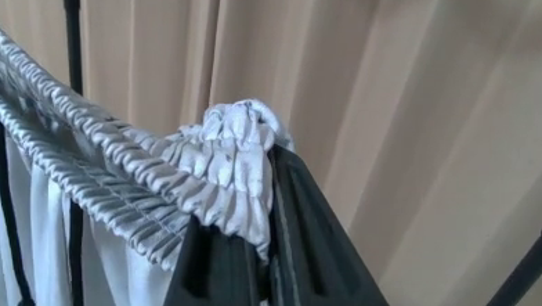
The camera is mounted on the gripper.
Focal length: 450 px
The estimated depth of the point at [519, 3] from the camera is 0.622 m.
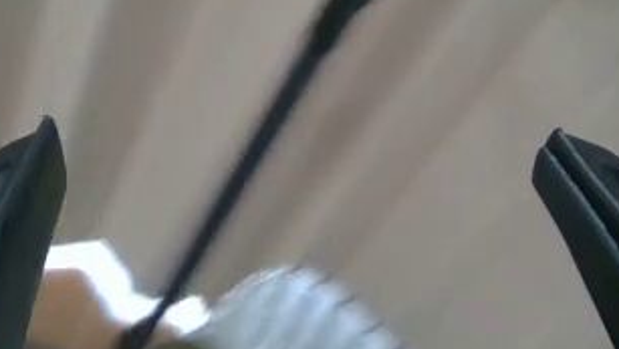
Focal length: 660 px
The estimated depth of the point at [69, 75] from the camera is 0.898 m.
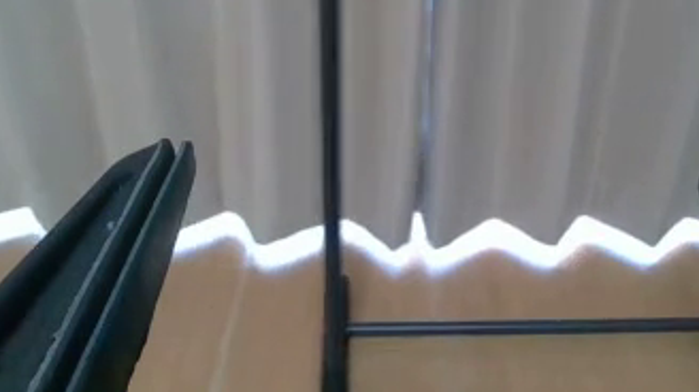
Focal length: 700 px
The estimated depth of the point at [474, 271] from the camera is 1.131 m.
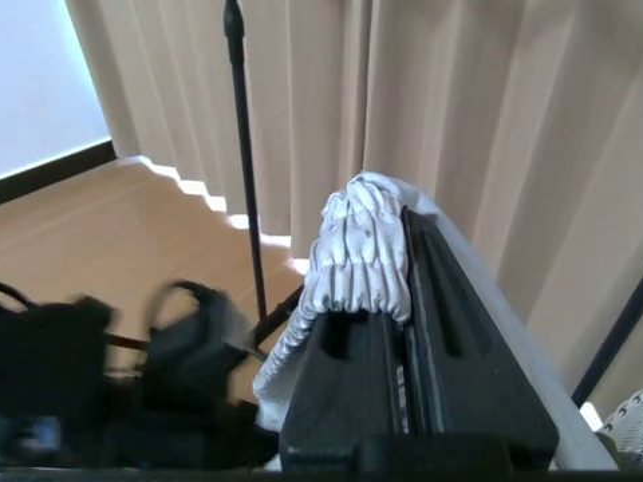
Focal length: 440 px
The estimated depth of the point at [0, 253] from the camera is 1.452 m.
